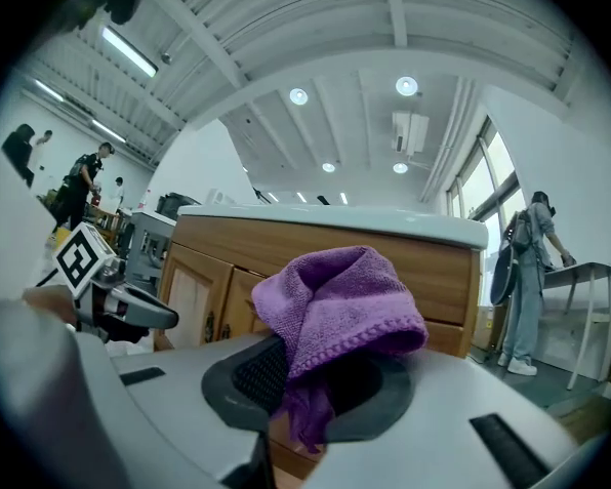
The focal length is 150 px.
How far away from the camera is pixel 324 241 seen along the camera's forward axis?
0.167 m

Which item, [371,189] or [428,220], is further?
[371,189]

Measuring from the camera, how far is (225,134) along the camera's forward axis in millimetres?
3566

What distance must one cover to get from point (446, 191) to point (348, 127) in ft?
14.199

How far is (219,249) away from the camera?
9.28 inches

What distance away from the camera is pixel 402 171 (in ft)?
16.656

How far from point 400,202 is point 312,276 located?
7358mm

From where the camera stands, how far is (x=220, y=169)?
146.68 inches

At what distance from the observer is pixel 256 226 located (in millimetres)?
215

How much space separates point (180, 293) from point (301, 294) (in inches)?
12.91

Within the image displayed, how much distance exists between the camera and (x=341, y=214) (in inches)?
6.48

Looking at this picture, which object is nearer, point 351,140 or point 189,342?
point 189,342

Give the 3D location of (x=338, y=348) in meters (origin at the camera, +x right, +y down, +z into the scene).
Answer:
(0.015, 0.046, 0.059)

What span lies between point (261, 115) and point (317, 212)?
7.082 metres

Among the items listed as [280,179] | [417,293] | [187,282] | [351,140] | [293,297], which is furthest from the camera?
[280,179]

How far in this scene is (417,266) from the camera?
123 millimetres

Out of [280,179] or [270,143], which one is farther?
[280,179]

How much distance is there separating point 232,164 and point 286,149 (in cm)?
342.0

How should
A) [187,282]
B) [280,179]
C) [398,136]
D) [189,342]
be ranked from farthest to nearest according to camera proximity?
[280,179] → [398,136] → [187,282] → [189,342]

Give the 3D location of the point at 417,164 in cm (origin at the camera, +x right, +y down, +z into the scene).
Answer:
(410.8, -299.8, 460.2)

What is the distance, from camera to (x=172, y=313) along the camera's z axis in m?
0.180

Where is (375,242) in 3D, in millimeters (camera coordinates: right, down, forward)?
(70, -2, 145)

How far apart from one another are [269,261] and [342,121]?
21.271 feet
